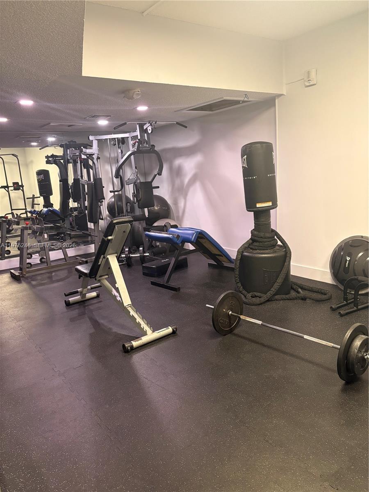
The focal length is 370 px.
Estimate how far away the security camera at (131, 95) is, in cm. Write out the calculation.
Opposite edges: (123, 96), (141, 94)
Physical size ≈ 17.9 cm
Size in the image = √((141 − 123)² + (96 − 94)²) = 18 px
Depth = focal length × physical size / size in the image = 370 × 17.9 / 18 = 367.9 cm
